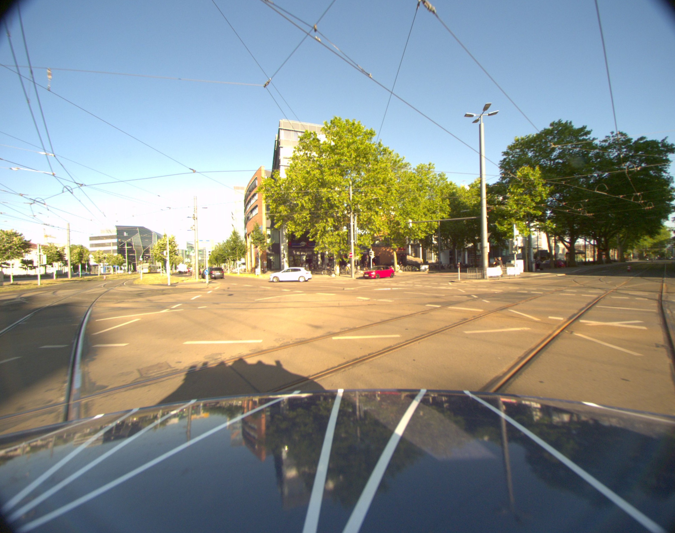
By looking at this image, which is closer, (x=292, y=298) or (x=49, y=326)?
(x=49, y=326)

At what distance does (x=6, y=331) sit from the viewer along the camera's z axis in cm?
714

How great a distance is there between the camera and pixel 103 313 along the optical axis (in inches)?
377

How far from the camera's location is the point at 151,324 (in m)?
7.36

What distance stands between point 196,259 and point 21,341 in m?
23.8

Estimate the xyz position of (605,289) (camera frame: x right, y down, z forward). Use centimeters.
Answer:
(1503, 127, 1350)

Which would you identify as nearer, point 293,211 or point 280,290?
point 280,290

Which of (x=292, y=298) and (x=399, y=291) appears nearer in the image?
(x=292, y=298)

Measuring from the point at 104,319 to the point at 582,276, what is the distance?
36774mm

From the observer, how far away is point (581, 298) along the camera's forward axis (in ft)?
34.4

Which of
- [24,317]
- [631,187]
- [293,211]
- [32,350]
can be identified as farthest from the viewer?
[631,187]

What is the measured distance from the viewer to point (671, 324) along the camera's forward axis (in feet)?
19.9

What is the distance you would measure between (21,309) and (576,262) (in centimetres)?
6833

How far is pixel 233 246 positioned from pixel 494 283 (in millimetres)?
40105

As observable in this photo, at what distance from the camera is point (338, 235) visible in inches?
1304

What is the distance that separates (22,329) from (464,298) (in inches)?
620

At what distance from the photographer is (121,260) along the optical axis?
76.2 metres

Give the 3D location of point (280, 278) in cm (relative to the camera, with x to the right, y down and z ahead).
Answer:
(-552, 120, 2366)

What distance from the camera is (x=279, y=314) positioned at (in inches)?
329

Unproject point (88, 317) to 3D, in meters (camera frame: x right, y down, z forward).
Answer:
(-8.72, 1.81, 8.72)

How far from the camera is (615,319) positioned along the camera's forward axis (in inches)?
264

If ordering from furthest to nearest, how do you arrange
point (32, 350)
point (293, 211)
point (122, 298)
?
point (293, 211)
point (122, 298)
point (32, 350)

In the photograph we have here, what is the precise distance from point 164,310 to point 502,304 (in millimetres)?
13481
